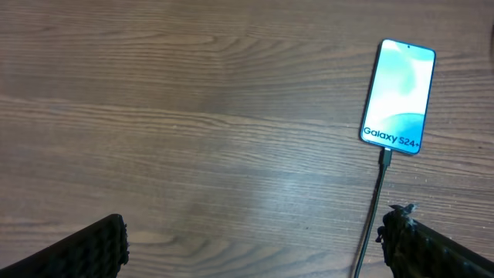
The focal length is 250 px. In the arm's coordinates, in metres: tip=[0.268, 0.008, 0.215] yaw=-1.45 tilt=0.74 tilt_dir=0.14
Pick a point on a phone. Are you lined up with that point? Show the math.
Phone: at (394, 123)
Going straight down, the gripper lands at: (249, 217)
Error right in the image ≈ 0.189 m
Error up in the image ≈ 0.118 m
Image right, in the arm's axes = (cos(yaw), sin(yaw)) = (cos(-1.45), sin(-1.45)) = (0.121, -0.993)
Image up, in the arm's axes = (-sin(yaw), cos(yaw)) = (0.993, 0.121)
Move = error right × image right + error up × image up = 0.189 × (0.121, -0.993) + 0.118 × (0.993, 0.121) = (0.140, -0.173) m
Target = tip + move = (0.268, 0.008) + (0.140, -0.173) = (0.408, -0.165) m
Length of the move = √(0.140² + (-0.173)²) = 0.223 m
Lined up (within 0.02 m)? 0.223 ≥ 0.02, so no
